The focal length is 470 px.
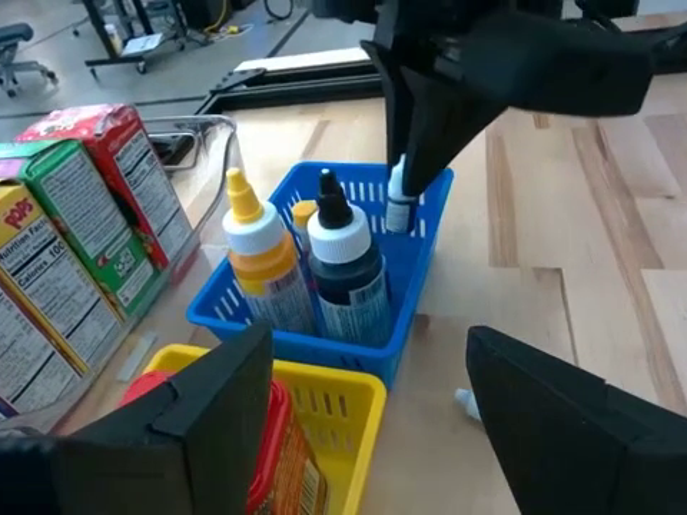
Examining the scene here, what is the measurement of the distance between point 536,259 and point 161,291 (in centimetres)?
26.3

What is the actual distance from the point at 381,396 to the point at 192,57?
3.996m

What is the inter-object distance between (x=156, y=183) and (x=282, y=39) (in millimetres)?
3650

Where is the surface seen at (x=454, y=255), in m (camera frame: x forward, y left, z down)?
(0.320, -0.076, -0.001)

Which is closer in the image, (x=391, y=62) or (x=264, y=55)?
(x=391, y=62)

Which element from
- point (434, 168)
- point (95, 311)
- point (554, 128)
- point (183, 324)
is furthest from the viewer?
point (554, 128)

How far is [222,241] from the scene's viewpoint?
1.229 feet

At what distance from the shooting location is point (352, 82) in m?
0.535

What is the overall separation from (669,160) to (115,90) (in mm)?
3792

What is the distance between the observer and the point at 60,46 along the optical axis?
4537 mm

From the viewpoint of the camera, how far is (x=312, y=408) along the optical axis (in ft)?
0.685

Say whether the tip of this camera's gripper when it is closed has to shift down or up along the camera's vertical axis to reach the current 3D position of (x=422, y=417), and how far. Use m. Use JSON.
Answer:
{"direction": "down", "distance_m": 0.061}

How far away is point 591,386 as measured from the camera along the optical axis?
0.074 m

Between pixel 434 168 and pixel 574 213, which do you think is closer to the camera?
pixel 434 168

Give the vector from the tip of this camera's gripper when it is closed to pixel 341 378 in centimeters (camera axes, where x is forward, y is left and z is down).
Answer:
(8.1, 0.8, 3.0)

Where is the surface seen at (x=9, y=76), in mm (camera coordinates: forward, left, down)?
(3800, 2826, -1531)

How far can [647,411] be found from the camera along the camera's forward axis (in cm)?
6.6

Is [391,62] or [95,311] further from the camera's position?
[95,311]

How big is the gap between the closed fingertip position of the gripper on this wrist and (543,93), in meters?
0.105

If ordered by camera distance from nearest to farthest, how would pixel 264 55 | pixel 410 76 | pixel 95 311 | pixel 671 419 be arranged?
pixel 671 419
pixel 410 76
pixel 95 311
pixel 264 55

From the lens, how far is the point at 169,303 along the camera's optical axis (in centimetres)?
32.8

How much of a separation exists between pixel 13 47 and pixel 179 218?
15.060 feet

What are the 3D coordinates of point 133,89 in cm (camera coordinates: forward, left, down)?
(334.2, 153.9, -123.3)

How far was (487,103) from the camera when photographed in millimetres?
230

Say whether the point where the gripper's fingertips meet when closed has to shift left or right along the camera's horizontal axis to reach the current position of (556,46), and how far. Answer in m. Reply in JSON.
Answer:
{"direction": "right", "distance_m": 0.061}

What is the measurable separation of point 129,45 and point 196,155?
391.4 centimetres

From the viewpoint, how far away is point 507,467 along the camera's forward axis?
0.088 meters
